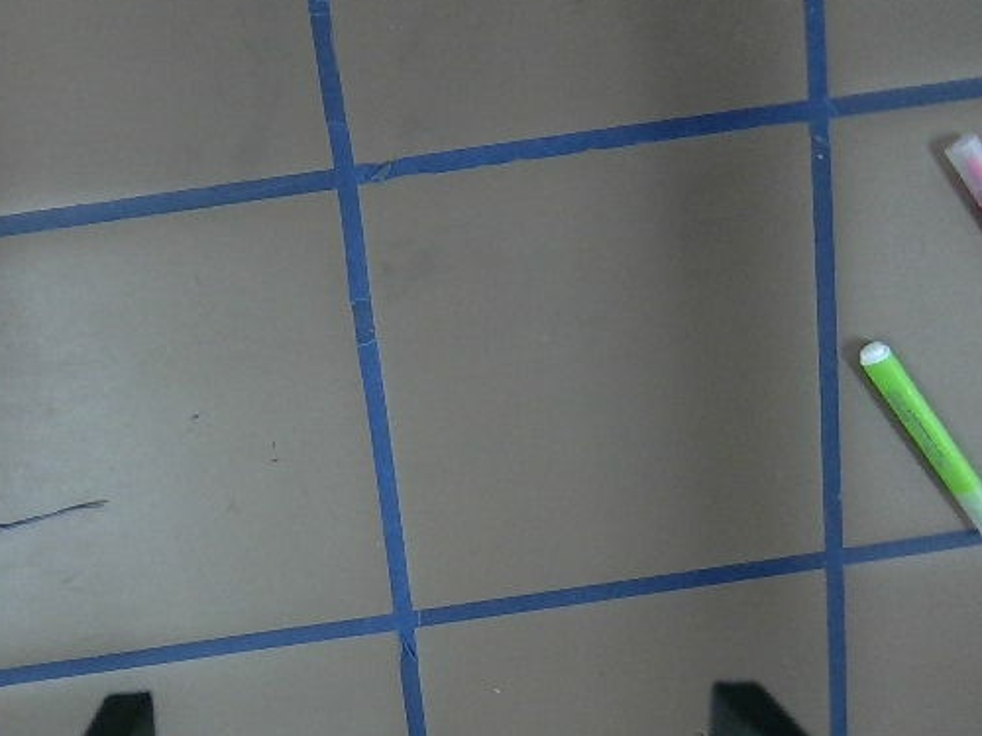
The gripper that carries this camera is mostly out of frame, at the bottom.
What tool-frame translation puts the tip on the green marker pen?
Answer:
Estimate: 25.3 centimetres right, 3.1 centimetres up and 31.1 centimetres forward.
